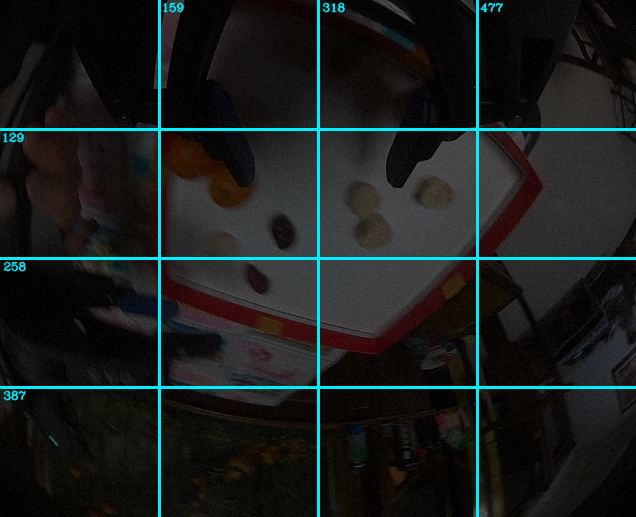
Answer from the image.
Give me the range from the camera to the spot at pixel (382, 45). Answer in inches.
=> approximately 3.7 in
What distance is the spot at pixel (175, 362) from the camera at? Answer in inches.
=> approximately 16.2 in
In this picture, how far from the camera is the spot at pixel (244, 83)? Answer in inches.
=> approximately 4.6 in
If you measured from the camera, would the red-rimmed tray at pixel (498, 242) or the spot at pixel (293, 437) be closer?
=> the red-rimmed tray at pixel (498, 242)
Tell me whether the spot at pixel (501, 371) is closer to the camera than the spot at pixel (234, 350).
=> no
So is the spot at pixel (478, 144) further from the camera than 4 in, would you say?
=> yes
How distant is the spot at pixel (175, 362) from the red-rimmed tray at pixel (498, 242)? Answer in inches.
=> approximately 22.5 in
